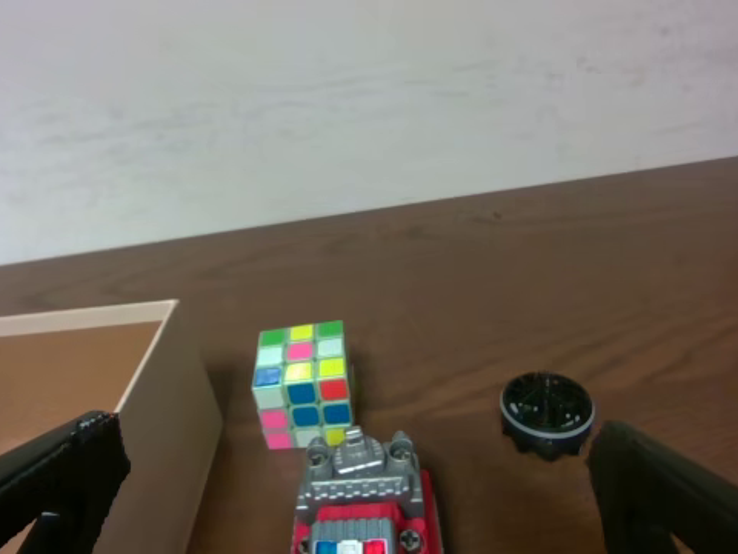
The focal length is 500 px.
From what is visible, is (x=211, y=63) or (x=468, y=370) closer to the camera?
(x=468, y=370)

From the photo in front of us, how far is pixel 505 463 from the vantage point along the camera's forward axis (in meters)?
0.283

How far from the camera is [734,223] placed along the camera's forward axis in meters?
0.481

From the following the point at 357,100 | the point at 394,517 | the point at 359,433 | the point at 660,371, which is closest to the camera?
the point at 394,517

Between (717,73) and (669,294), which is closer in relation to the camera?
(669,294)

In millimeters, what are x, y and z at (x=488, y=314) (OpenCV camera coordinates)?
(95, 30, 404)

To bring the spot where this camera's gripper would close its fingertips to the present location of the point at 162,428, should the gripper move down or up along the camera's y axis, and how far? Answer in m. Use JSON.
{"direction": "down", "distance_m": 0.041}

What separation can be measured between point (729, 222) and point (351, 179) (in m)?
0.387

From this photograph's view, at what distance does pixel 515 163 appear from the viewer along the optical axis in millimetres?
605

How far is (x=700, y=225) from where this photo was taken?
0.489 meters

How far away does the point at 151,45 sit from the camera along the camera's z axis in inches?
19.69

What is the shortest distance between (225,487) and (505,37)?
504 mm

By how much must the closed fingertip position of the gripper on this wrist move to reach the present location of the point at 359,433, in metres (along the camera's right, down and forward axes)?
(-0.001, 0.039, 0.140)

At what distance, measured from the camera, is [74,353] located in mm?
302

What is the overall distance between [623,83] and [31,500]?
2.145ft

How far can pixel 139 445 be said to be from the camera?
22.2cm

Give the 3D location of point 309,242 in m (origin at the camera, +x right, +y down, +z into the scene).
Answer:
(-0.067, -0.039, 0.559)

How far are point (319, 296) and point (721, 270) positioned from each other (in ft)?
1.117

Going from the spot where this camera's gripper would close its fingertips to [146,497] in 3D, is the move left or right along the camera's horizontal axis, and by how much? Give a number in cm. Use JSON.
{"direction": "left", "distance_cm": 9.9}

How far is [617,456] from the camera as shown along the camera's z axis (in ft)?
0.289

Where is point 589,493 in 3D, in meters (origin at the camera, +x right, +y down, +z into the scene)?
(0.114, 0.112, 0.262)

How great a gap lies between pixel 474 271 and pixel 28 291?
18.92 inches

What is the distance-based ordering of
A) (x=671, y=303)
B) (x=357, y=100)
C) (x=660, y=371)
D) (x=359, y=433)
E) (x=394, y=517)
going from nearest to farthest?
(x=394, y=517)
(x=359, y=433)
(x=660, y=371)
(x=671, y=303)
(x=357, y=100)

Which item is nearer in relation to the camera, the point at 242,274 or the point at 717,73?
the point at 242,274

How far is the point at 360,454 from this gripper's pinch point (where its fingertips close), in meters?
0.142

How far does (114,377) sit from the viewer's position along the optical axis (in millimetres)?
313

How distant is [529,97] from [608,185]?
140mm
